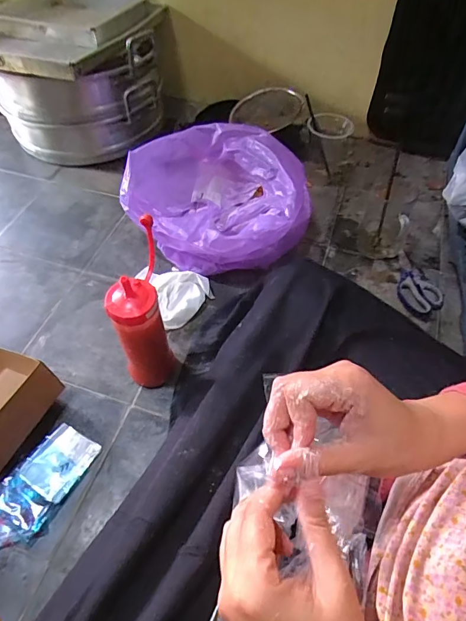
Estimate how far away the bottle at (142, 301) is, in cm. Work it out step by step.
Edges: (140, 217), (166, 382)
Physical span ≈ 22.0 cm
Span in pixels = √((166 − 140)² + (382 − 217)²) = 167 px
Focal length ≈ 400 px
Distance = focal length × physical span ÷ span in pixels = 400 × 22.0 ÷ 167 = 52.7 cm
